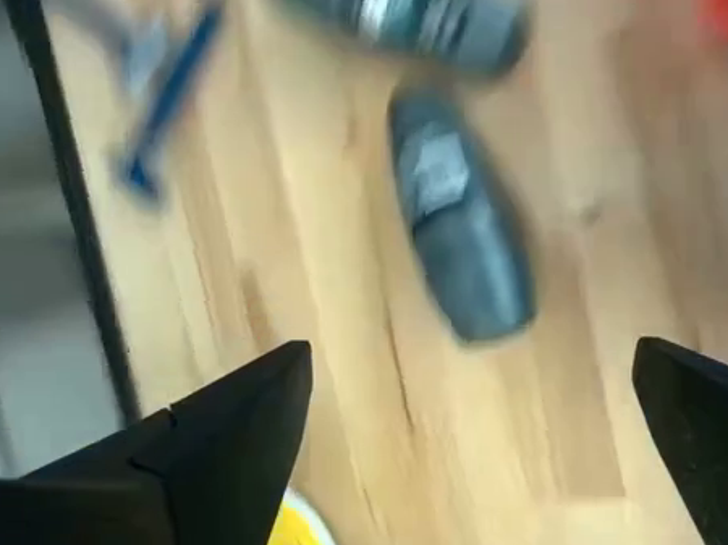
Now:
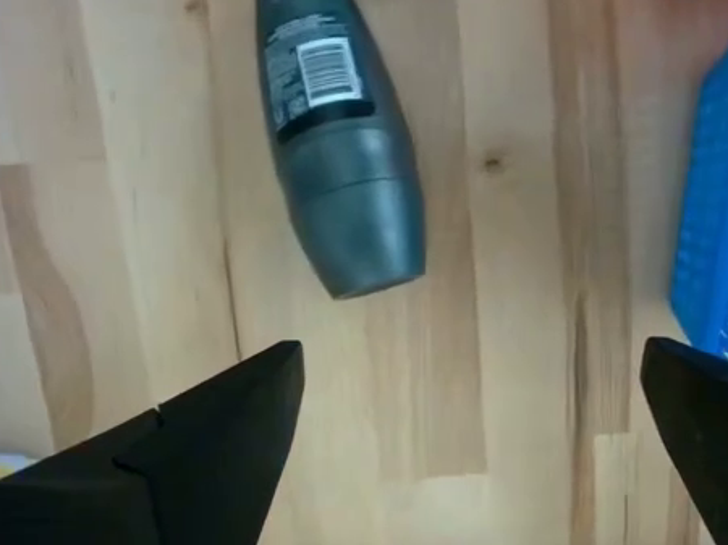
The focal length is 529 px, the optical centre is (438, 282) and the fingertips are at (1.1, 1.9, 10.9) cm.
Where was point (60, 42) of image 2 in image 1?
[271, 189]
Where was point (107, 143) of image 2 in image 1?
[304, 252]
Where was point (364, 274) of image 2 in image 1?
[484, 327]
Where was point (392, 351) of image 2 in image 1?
[524, 390]
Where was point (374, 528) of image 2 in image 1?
out of view
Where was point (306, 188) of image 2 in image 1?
[436, 266]
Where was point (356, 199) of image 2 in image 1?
[471, 269]
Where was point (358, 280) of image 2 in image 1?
[479, 332]
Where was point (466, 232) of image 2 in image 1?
[574, 278]
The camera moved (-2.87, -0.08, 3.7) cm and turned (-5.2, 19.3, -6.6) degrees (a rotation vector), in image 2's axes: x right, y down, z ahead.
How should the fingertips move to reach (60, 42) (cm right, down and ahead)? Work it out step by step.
In image 1: (271, 189)
Lens distortion: small, but the point shifts too little to triangulate reliably
Estimated depth ≈ 18.8 cm
Right of the camera ≈ -13.6 cm
Down from the camera ≈ -8.7 cm
From the fingertips = (right, down, depth) - fingertips = (-13.6, -8.7, 18.8) - (1.1, 1.9, 10.9) = (-14.7, -10.6, 7.9) cm
If I closed now, would that point be between the fingertips? no
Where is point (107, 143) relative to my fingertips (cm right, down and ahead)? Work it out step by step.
In image 1: (304, 252)
Lens distortion: small, but the point shifts too little to triangulate reliably
Estimated depth ≈ 19.5 cm
Right of the camera = (x - centre x) × depth / focal length = (107 - 438) × 19.5 / 529 = -12.2 cm
Down from the camera = (y - centre y) × depth / focal length = (143 - 282) × 19.5 / 529 = -5.1 cm
From the fingertips = (right, down, depth) - fingertips = (-12.2, -5.1, 19.5) - (1.1, 1.9, 10.9) = (-13.3, -7.0, 8.6) cm
If I closed now, would that point be between the fingertips? no
